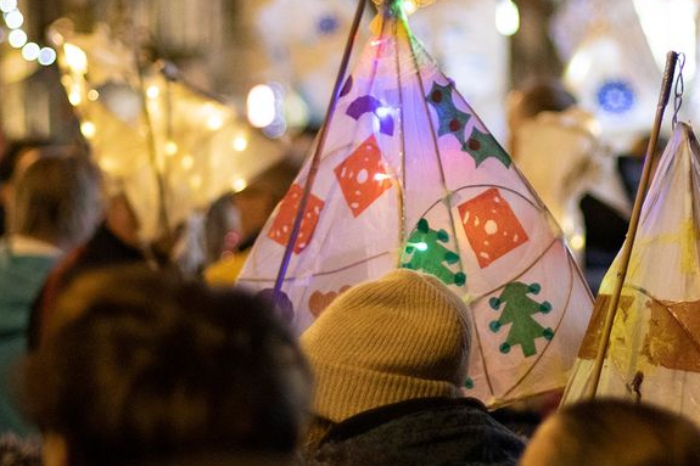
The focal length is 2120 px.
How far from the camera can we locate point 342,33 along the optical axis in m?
15.6

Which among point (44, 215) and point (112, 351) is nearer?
point (112, 351)

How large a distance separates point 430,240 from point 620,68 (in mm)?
8775

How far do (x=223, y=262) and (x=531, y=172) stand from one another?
275cm

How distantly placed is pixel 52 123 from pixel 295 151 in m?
16.3

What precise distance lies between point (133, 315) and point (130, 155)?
20.6 ft

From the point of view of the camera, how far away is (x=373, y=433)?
13.3 ft

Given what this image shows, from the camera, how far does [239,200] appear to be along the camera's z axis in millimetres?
8325

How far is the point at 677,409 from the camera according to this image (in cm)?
461

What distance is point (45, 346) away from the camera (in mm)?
2798

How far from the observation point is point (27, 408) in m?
2.87

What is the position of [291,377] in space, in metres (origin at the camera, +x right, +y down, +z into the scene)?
(-0.07, 0.18, 2.72)

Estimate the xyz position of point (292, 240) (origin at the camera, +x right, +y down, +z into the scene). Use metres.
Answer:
(-0.15, 0.02, 5.53)

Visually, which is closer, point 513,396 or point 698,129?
point 513,396

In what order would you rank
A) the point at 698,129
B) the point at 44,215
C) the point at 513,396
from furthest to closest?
1. the point at 698,129
2. the point at 44,215
3. the point at 513,396

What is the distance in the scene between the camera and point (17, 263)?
7.91 metres

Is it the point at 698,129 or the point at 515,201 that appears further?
the point at 698,129

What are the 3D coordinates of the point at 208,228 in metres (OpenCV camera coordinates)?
(-0.63, -0.02, 9.51)

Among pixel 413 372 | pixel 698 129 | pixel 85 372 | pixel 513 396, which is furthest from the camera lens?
pixel 698 129

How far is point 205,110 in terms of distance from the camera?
29.6 ft

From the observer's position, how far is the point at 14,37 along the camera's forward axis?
990 inches

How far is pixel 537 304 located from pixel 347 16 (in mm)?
10443

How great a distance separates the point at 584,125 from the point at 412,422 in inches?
262
